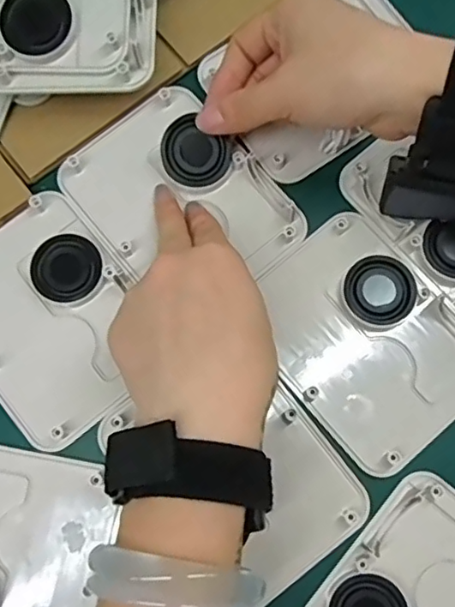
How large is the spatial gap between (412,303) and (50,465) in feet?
0.70

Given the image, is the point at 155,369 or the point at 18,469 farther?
the point at 18,469

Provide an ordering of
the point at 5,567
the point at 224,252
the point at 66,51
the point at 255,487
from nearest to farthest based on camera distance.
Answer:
the point at 255,487 < the point at 224,252 < the point at 5,567 < the point at 66,51

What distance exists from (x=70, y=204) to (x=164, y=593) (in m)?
0.23

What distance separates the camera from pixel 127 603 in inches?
8.01

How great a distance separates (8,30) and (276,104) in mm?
152

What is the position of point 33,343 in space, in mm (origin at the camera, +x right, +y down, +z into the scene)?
(-106, 22, 331)

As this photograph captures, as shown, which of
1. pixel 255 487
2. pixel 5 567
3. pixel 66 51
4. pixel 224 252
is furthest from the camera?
pixel 66 51

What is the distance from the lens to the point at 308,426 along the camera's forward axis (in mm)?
314

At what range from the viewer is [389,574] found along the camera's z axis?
29.3 cm

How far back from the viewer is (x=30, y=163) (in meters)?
0.35

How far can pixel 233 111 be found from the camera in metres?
0.32

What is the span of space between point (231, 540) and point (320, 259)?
6.93 inches

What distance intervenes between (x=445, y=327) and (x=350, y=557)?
133 millimetres

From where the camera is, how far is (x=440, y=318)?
330 mm

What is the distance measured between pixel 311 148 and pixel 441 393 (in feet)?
0.52

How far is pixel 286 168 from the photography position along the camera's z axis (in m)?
0.35

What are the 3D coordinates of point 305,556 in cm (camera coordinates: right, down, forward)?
(4.0, 13.0, 30.0)

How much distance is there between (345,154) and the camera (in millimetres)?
352

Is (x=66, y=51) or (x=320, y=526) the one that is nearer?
(x=320, y=526)

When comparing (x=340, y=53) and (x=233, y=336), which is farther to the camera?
(x=340, y=53)

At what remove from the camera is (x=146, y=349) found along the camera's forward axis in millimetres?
245

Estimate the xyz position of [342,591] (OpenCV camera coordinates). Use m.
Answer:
(0.057, 0.144, 0.291)
